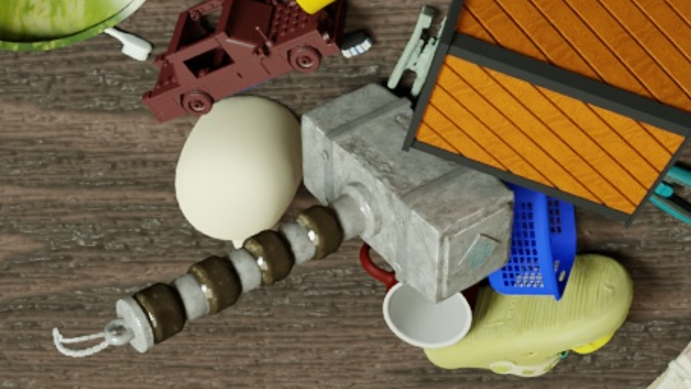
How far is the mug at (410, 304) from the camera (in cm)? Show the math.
Edge pixels: (359, 262), (472, 320)
Physical size: about 10.6 cm
Size in the image = sqrt((472 - 359)^2 + (320 - 262)^2) = 127 px
Focal length: about 1390 px
Distance = focal length * physical size / size in the image = 1390 * 10.6 / 127 = 116.0 cm
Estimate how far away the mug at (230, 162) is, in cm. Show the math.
Edge pixels: (235, 95), (235, 248)
Physical size: about 12.4 cm
Size in the image = 248 - 95 = 153 px
Distance = focal length * physical size / size in the image = 1390 * 12.4 / 153 = 112.7 cm
